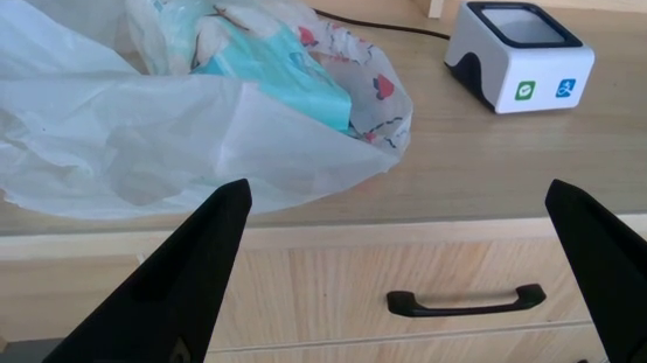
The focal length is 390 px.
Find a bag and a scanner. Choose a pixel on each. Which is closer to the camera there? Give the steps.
Bag: pixel (174, 130), depth ≈ 15.7 cm
Scanner: pixel (521, 60), depth ≈ 31.8 cm
Compare the depths: 15.7 < 31.8
Answer: bag
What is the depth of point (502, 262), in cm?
28.3
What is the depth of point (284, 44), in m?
0.25
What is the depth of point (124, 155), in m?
0.16
